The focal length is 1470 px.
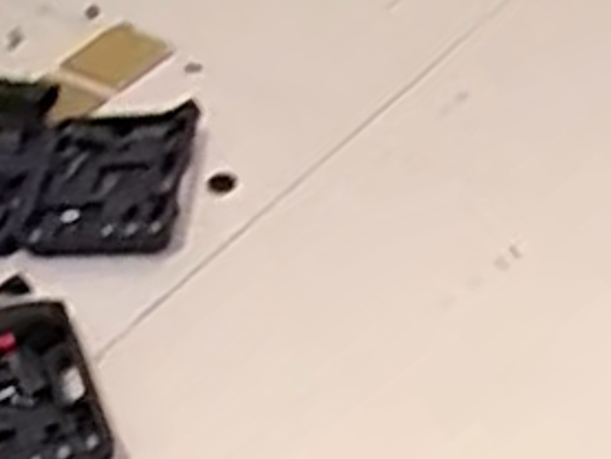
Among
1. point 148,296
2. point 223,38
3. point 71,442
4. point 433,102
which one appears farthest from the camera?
point 223,38

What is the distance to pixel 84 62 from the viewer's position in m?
1.94

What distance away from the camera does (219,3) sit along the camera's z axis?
213.3 cm

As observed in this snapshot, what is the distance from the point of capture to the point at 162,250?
167.1 cm

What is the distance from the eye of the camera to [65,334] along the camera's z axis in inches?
58.85

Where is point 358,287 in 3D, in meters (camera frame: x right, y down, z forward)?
(0.060, 0.066, 1.660)

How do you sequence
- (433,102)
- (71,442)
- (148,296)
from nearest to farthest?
(71,442)
(148,296)
(433,102)

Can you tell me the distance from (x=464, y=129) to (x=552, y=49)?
0.499 feet

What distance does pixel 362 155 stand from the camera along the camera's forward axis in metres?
1.81

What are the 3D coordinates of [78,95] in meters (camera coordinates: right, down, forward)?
(-0.292, -0.172, 1.883)

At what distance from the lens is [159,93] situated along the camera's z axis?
188.1 cm

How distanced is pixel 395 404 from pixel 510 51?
0.49 metres

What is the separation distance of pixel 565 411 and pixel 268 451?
33.6 centimetres

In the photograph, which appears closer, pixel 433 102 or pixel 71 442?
pixel 71 442

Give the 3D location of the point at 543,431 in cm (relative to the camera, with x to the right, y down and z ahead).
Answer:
(26.7, 22.7, 165.0)

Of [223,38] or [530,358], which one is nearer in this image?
[530,358]

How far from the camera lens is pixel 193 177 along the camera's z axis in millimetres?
1755

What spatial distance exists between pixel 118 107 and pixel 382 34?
1.327 feet

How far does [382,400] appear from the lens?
1.65 m

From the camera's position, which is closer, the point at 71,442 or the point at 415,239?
the point at 71,442

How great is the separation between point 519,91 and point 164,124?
0.44 m

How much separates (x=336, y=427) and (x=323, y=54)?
59.6 centimetres

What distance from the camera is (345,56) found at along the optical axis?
2.01m
